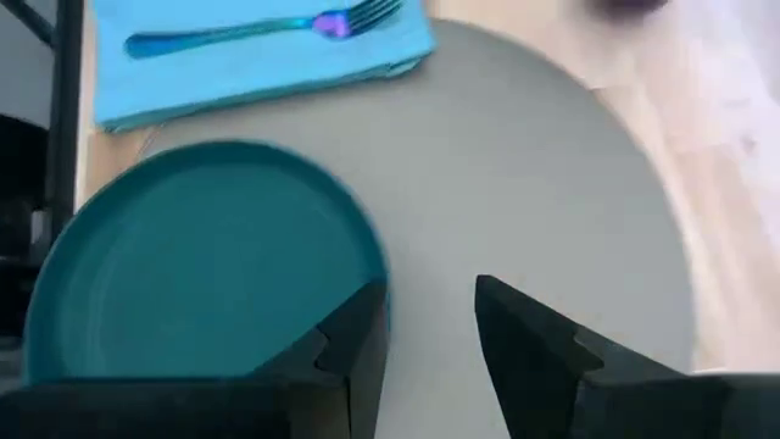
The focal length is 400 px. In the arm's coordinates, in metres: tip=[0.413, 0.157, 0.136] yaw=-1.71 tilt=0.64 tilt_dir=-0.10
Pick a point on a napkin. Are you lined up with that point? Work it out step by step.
Napkin: at (155, 89)
Going straight down, the gripper lands at: (417, 315)
Gap right in the image: about -0.180 m
Gap up in the image: about 0.153 m
Image right, in the arm's axes = (cos(yaw), sin(yaw)) = (cos(-1.71), sin(-1.71)) = (-0.139, -0.990)
Image up, in the arm's axes = (-sin(yaw), cos(yaw)) = (0.990, -0.139)
Move = gap right * image right + gap up * image up = -0.180 * (-0.139, -0.990) + 0.153 * (0.990, -0.139) = (0.176, 0.157) m
New position = tip + move = (0.413, 0.157) + (0.176, 0.157) = (0.589, 0.314) m
Length of the move = sqrt(0.176^2 + 0.157^2) = 0.236 m
Lined up (within 0.02 m)? 0.236 >= 0.02, so no
